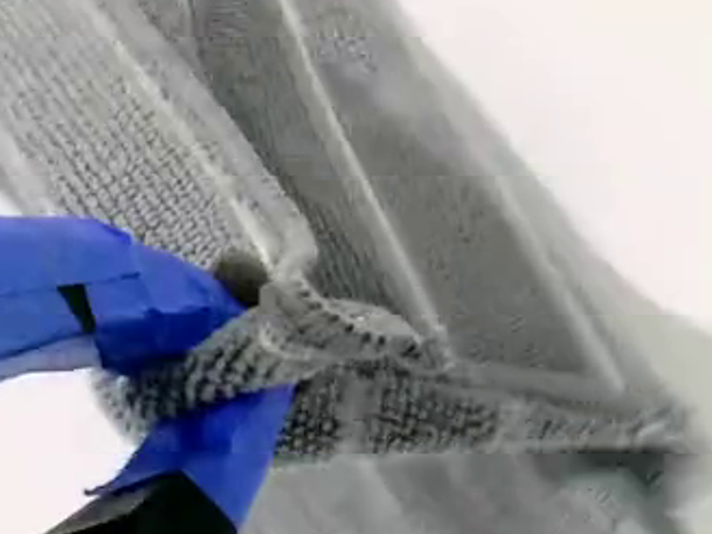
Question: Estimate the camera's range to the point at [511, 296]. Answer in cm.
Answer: 19.0 cm

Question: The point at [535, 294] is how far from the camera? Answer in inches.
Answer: 7.5 in

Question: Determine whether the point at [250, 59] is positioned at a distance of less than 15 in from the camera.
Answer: yep

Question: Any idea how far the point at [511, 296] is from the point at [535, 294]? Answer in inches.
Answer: 0.2 in

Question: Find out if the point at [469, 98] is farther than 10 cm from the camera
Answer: yep

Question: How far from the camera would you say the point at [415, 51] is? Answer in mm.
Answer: 208 mm

